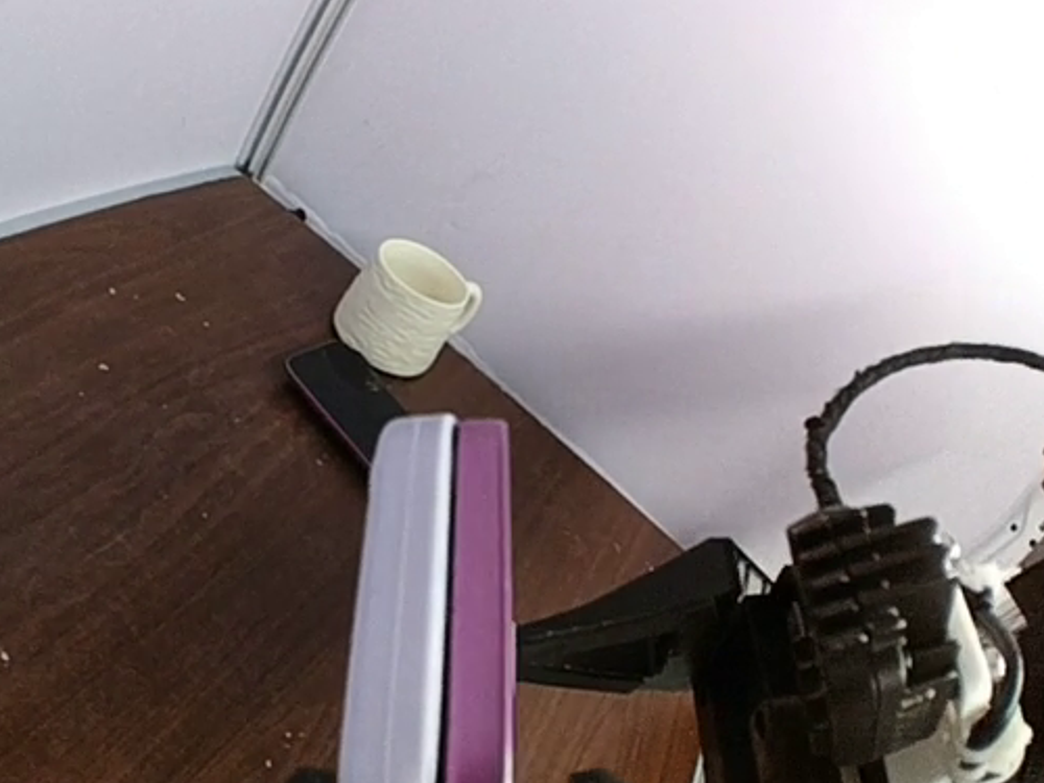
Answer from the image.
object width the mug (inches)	3.7
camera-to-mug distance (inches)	22.5
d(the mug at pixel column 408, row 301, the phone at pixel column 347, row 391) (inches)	3.5
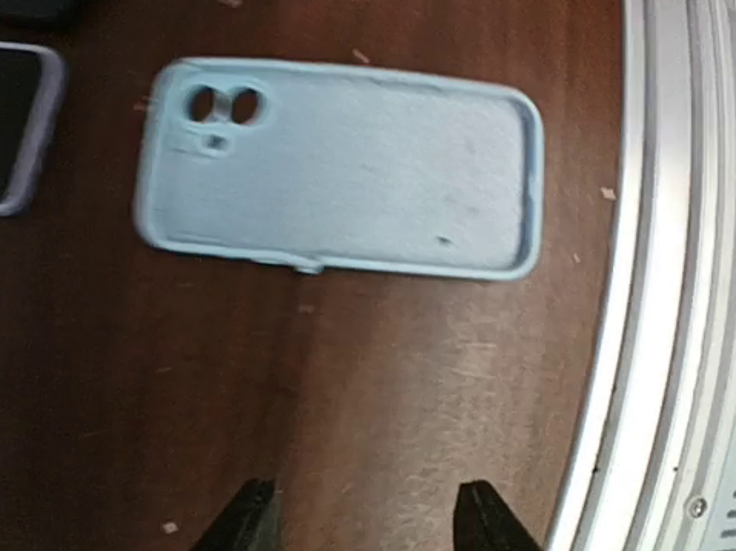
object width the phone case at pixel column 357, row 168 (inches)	3.0
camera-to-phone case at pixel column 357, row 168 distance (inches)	7.5
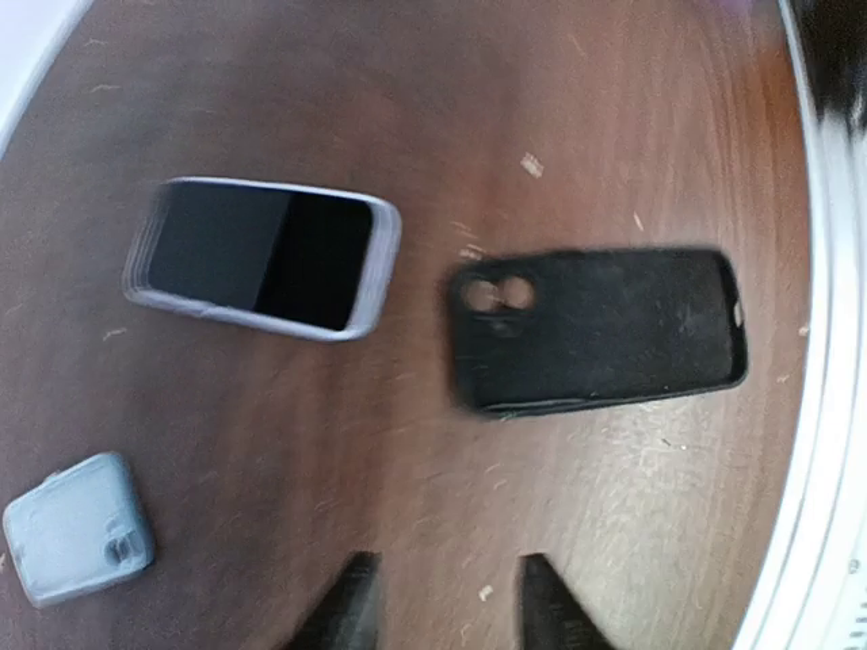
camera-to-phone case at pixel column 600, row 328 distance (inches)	8.6
